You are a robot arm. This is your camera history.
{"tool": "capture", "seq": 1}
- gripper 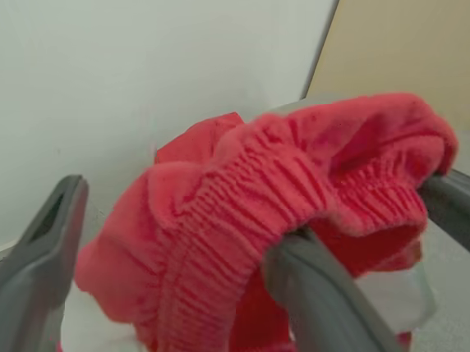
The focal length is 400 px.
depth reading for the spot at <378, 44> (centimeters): 149.5
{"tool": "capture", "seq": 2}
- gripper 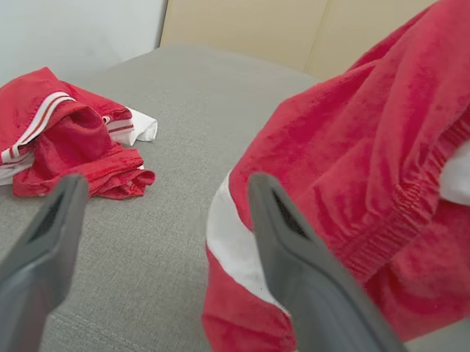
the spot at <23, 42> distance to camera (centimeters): 81.3
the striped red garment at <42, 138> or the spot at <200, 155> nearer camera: striped red garment at <42, 138>
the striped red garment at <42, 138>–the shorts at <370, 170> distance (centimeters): 31.0
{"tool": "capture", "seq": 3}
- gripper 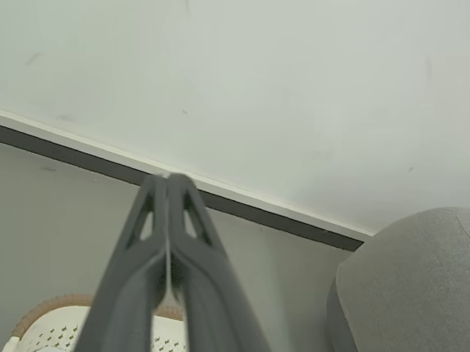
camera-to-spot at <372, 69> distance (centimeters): 72.5
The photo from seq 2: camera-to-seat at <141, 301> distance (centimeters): 33.1
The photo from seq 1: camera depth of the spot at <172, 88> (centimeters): 95.5
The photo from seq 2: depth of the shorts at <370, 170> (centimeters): 18.7
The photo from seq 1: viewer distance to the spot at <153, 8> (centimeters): 78.6
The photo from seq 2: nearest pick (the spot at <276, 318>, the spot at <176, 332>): spot at <276, 318>
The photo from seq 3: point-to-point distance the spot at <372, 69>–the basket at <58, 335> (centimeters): 63.3
